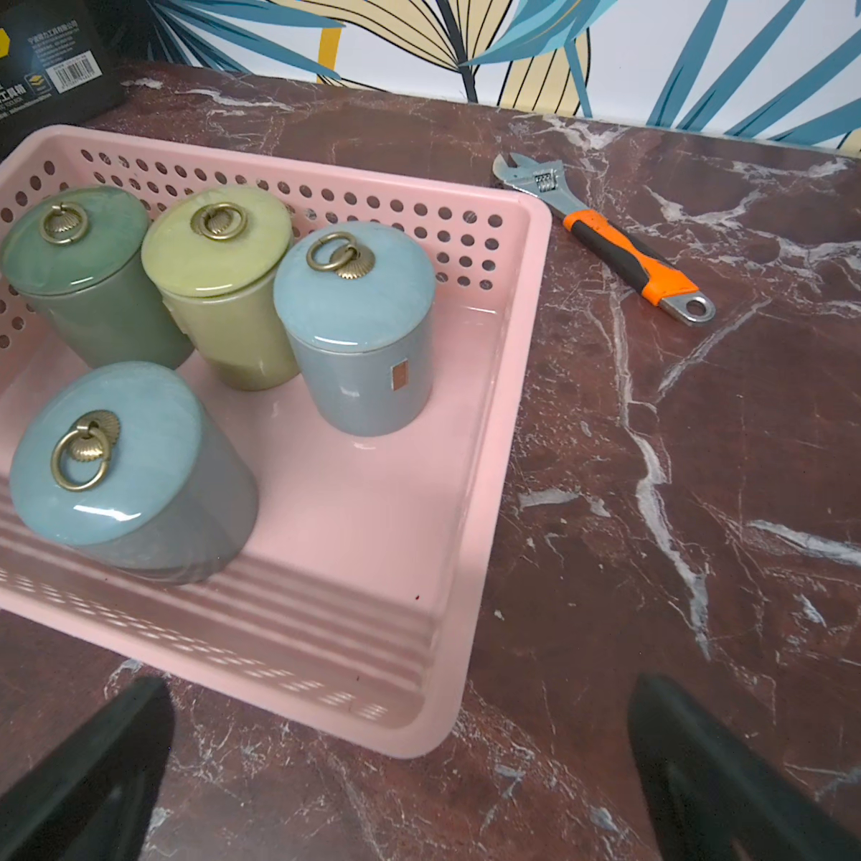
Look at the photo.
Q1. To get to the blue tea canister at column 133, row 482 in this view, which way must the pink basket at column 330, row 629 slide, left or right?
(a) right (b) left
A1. b

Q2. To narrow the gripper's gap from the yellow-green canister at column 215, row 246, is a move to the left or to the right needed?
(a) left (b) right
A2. a

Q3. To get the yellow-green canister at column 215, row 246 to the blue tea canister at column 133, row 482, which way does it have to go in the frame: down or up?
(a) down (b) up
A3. a

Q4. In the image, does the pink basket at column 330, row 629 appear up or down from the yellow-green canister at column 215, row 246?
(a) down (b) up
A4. a

